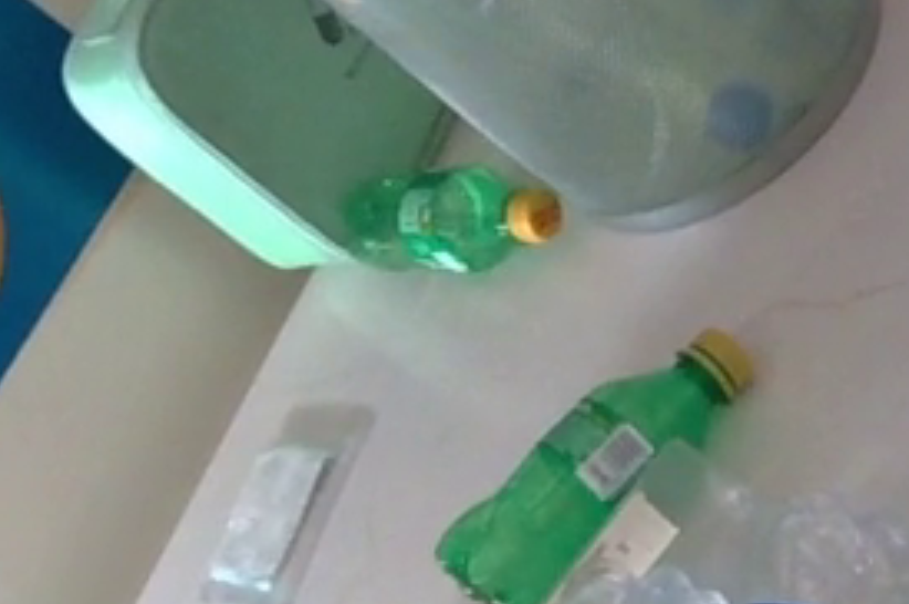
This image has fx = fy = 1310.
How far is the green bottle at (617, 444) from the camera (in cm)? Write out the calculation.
Physical size ≈ 15.9 cm
Edge pixels: (470, 592), (726, 336)
Size in the image = √((726 - 470)² + (592 - 336)²) = 362 px
Depth = focal length × physical size / size in the image = 1310 × 15.9 / 362 = 57.5 cm
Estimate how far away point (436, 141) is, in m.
0.902
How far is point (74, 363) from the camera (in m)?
0.856
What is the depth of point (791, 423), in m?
0.565
